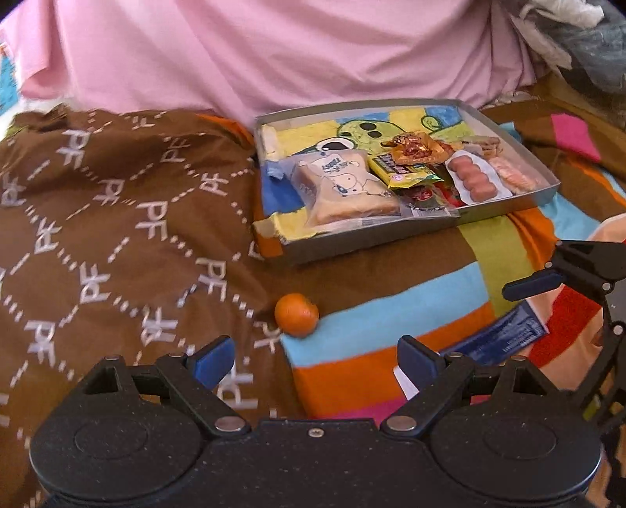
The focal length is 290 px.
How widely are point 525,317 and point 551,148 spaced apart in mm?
271

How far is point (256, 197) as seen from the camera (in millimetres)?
287

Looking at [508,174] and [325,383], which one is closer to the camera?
[325,383]

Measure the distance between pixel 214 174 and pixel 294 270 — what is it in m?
0.123

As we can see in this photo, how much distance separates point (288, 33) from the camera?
32.0 cm

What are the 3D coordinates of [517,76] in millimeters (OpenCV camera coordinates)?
(414, -396, 393)

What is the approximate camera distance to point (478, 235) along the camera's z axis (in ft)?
0.877

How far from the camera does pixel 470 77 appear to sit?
403 millimetres

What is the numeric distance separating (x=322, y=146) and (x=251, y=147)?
0.094 m

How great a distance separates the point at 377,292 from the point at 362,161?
0.496ft

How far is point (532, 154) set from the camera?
0.322 m

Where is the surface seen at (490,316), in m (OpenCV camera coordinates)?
(0.163, 0.044, 0.237)

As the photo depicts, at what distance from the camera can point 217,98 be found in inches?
13.26

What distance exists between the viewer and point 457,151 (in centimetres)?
31.0

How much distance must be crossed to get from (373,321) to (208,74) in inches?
14.72

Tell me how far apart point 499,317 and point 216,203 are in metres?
0.281

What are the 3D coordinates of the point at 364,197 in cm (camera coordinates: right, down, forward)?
(4.4, -6.5, 25.7)

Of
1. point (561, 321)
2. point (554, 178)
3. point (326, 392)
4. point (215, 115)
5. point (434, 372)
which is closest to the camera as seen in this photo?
point (434, 372)

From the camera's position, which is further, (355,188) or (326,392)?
(355,188)

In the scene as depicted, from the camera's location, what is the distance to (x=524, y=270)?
0.254 m

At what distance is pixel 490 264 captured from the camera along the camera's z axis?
0.835 feet

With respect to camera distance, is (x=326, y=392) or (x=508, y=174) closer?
(x=326, y=392)

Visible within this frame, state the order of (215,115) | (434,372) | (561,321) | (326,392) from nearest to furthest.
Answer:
(434,372) → (326,392) → (561,321) → (215,115)
